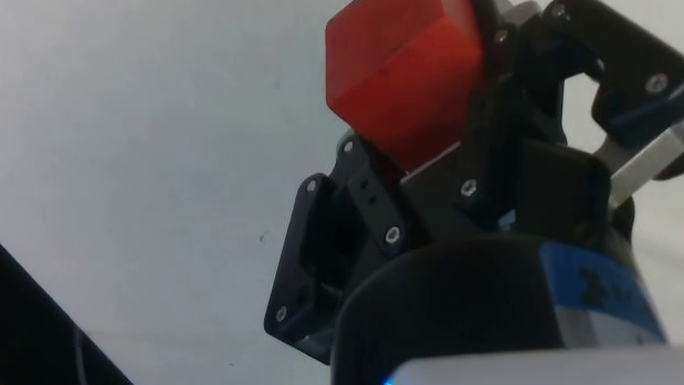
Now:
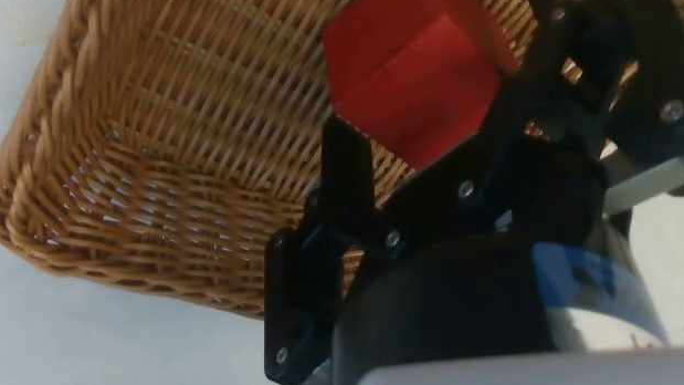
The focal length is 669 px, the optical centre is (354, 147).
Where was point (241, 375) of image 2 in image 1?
[157, 48]
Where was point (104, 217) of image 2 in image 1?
out of view
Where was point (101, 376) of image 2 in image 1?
[25, 38]
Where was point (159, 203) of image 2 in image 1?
out of view
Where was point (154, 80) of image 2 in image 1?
out of view
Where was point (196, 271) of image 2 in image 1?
out of view
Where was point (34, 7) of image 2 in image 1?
out of view
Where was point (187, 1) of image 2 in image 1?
out of view
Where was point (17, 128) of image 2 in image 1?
out of view
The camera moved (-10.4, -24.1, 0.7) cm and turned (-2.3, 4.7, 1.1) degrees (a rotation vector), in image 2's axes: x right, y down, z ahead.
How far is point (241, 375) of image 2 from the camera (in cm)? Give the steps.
Match in image 1: (157, 48)
Lens distortion: small
Without the rotation = (157, 48) rotated by (2.3, -4.7, -1.1) degrees = (92, 22)
Shift in y = 22 − 375 = -353 px
Pixels from centre = 22 − 147 = -125 px
Depth = (focal length × move down − pixels from centre × move ahead) / shift = (669 × (-24.1) − (-125) × 0.7) / (-353) = (-16122.9 − (-87.5)) / (-353) = -16035.4 / (-353) = 45.4 cm
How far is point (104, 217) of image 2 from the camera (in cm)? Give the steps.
Match in image 1: out of view, so can't triangulate
Depth ≈ 28.3 cm
